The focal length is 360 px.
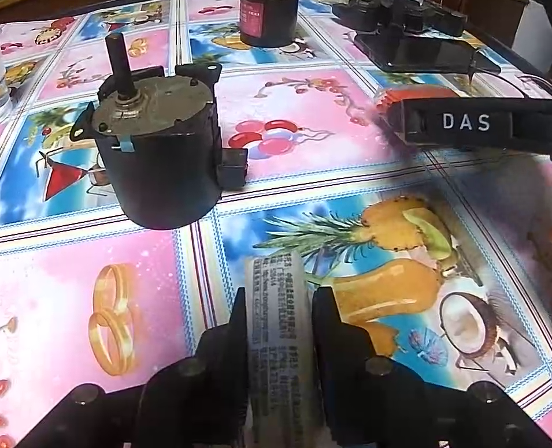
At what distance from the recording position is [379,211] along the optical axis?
0.602ft

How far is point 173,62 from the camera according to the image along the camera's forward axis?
0.289 meters

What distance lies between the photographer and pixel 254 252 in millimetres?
165

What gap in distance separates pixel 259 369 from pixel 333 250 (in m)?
0.083

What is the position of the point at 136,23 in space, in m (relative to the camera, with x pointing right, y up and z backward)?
(-0.178, 0.248, -0.371)

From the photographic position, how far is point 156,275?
0.507 feet

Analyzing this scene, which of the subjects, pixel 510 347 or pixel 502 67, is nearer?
pixel 510 347

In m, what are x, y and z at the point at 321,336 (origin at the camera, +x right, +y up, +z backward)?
(0.012, -0.032, -0.095)

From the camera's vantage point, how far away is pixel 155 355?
13.1cm

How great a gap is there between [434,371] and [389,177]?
0.115 meters

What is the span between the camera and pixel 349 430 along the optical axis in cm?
6.8

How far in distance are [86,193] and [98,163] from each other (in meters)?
0.026

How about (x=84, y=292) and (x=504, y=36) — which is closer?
(x=84, y=292)

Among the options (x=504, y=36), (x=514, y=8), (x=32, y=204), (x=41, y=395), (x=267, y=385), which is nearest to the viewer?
(x=267, y=385)

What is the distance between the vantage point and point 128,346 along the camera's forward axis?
0.433 feet

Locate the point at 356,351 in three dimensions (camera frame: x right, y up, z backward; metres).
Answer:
(0.021, -0.034, -0.088)

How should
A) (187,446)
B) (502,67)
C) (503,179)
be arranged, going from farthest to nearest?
(502,67), (503,179), (187,446)

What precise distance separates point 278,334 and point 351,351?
24 mm

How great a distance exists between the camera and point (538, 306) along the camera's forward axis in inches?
5.69

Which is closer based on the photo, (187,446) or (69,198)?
(187,446)

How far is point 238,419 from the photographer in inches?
2.86

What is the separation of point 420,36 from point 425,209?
316 mm

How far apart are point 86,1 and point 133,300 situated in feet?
3.921
